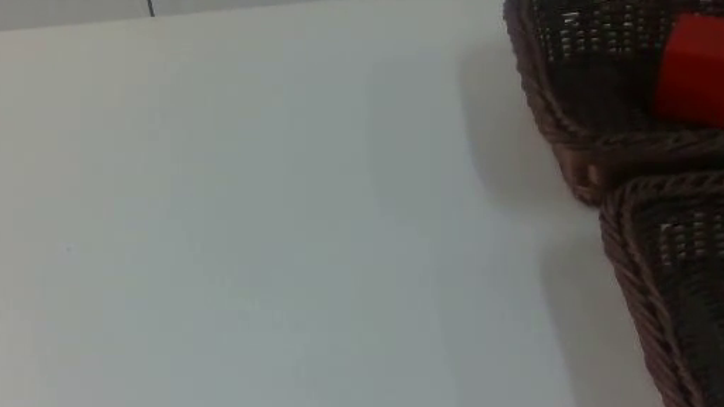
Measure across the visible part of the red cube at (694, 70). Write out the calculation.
Real size ≈ 6.9 cm
Edges: (694, 14), (694, 123)
Size in pixels = 123 - 14 = 109 px
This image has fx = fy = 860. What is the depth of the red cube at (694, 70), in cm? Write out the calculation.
Distance from the camera = focal length × real size / size in pixels = 860 × 6.9 / 109 = 54.4 cm
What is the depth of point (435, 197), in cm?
57.7
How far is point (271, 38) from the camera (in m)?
0.713
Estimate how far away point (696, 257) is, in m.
0.495
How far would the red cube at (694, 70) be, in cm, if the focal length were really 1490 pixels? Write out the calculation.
Distance from the camera = focal length × real size / size in pixels = 1490 × 6.9 / 109 = 94.3 cm
